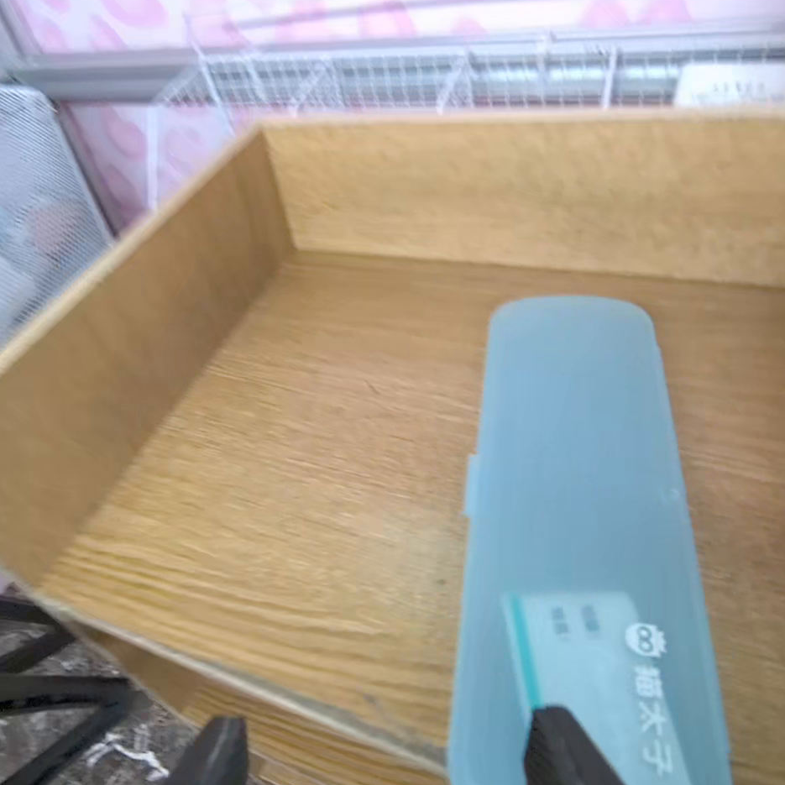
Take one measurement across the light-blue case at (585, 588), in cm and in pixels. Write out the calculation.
True span: about 7.5 cm
Opposite edges: (463, 588), (702, 588)
Apparent span = 702 - 463 = 239 px
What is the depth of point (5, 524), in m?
0.225
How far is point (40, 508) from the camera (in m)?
0.238
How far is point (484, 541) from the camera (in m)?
0.202
